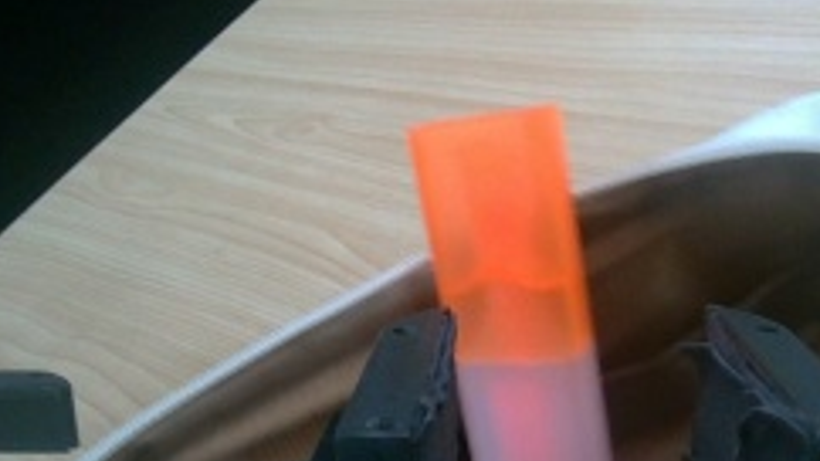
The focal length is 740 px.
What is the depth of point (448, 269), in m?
0.107
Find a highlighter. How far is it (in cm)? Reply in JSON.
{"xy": [493, 174], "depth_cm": 10.2}
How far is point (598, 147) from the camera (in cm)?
32.8
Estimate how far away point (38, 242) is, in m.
0.426
